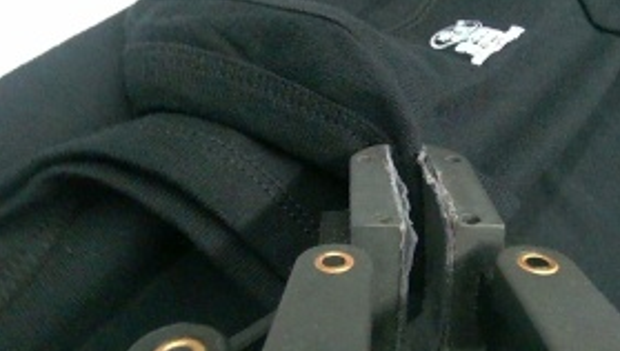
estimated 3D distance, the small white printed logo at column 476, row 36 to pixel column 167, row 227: 126 millimeters.
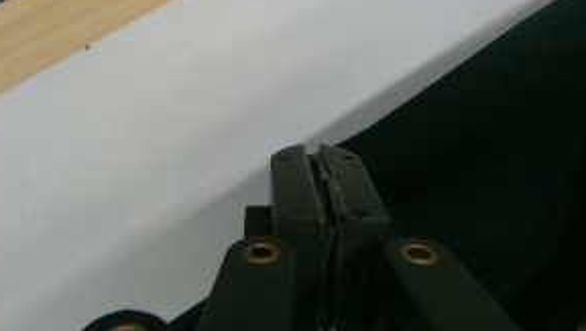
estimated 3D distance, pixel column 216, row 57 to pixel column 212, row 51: 5 millimeters.
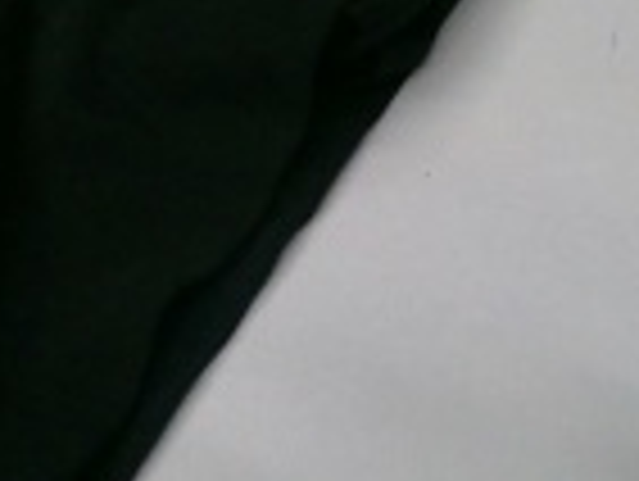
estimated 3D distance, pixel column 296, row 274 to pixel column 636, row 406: 71 millimeters.
